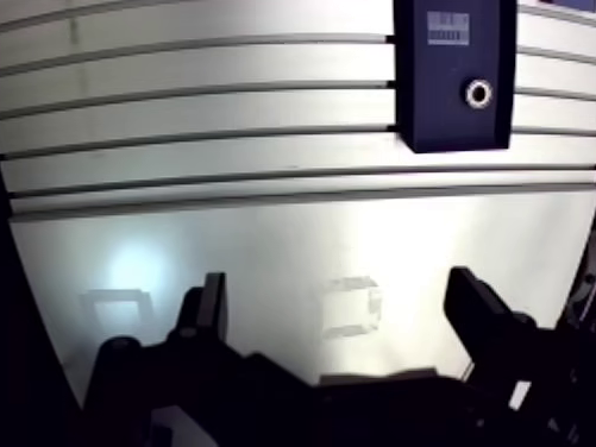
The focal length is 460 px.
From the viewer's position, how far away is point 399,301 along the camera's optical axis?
600 mm

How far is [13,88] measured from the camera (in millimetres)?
411

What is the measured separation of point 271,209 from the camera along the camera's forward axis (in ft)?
1.669

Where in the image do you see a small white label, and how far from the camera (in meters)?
(450,26), 0.440 meters

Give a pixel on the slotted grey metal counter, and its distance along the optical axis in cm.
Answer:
(231, 155), 48.6 cm

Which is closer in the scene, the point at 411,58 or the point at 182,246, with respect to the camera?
the point at 411,58

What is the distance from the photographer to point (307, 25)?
430 millimetres

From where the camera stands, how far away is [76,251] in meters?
0.500

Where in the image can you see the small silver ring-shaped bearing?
[480,93]

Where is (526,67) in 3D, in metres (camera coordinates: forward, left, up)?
(0.475, -0.277, 0.186)

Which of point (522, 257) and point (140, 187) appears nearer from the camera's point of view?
point (140, 187)

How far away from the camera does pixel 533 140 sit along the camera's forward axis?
0.523m

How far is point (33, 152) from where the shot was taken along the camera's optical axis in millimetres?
453

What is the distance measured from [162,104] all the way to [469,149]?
34.2cm

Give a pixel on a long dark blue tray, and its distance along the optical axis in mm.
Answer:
(451, 124), 493 mm

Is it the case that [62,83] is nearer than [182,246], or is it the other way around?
[62,83]

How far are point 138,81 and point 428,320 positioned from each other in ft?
1.607

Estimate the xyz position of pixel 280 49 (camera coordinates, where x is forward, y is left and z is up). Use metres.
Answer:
(0.439, 0.016, 0.176)

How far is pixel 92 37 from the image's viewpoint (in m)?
0.403

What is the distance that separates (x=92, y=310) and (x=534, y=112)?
619 millimetres

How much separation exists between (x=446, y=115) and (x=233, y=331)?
378mm
